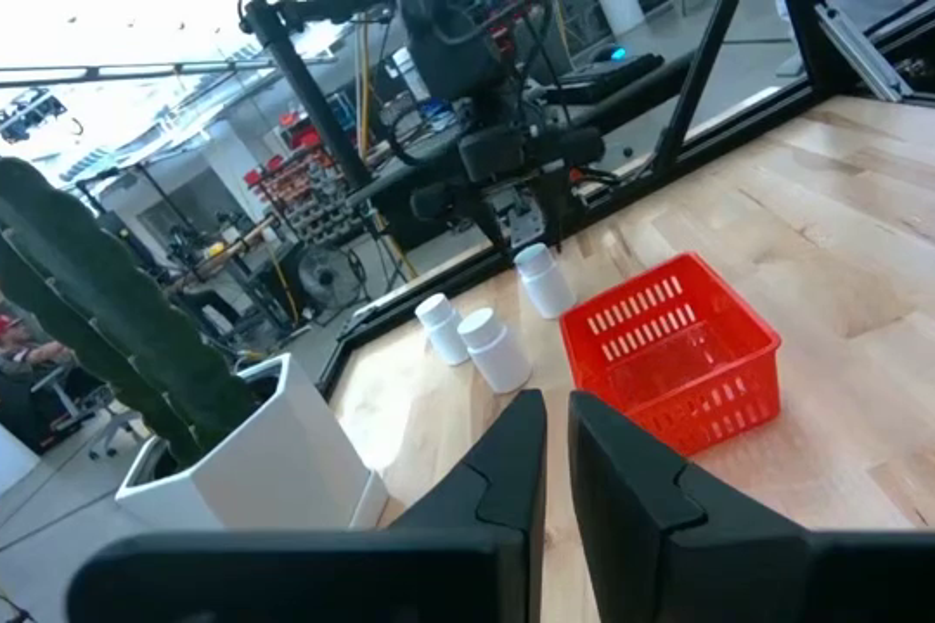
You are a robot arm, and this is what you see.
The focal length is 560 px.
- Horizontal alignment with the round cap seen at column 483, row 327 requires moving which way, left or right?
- Should be left.
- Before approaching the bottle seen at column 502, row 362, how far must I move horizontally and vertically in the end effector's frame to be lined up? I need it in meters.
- You'd move 0.013m to the left and 0.152m down.
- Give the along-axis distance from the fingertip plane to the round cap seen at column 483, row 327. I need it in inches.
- The round cap seen at column 483, row 327 is 14.1in ahead.
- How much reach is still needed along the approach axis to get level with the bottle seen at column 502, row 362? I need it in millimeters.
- The bottle seen at column 502, row 362: 357mm.
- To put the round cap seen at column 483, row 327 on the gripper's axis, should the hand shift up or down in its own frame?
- Move the gripper down.
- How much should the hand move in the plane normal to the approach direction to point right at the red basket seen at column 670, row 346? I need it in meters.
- You'd move 0.118m to the right and 0.117m down.
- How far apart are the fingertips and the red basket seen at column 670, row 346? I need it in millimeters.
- It's 350mm.
